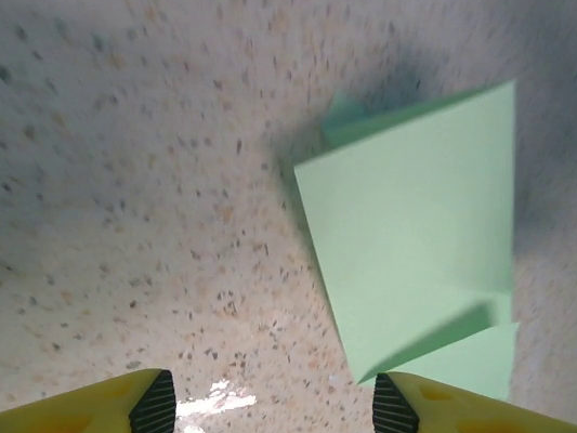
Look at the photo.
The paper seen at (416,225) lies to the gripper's right.
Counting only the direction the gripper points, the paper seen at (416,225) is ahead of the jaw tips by 3.6 in.
